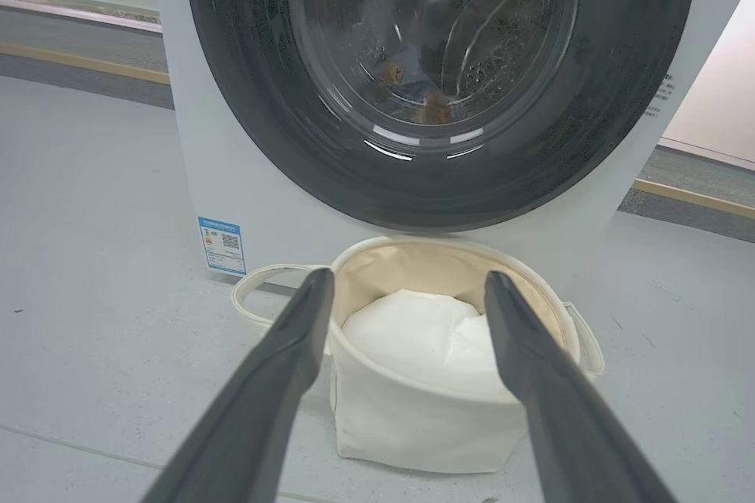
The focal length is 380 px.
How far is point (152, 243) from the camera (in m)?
0.76
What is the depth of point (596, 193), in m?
0.51
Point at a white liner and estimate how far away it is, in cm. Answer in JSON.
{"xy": [423, 333], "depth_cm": 55.8}
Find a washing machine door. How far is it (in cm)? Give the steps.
Position in the image: (253, 124)
Opposite edges: (227, 100), (650, 100)
Span in pixels = 650 − 227 = 423 px
Physical span ≈ 46.9 cm
Depth = focal length × physical span ÷ span in pixels = 380 × 46.9 ÷ 423 = 42.1 cm
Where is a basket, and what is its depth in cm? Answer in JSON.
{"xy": [407, 433], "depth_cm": 41.7}
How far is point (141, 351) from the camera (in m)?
0.58
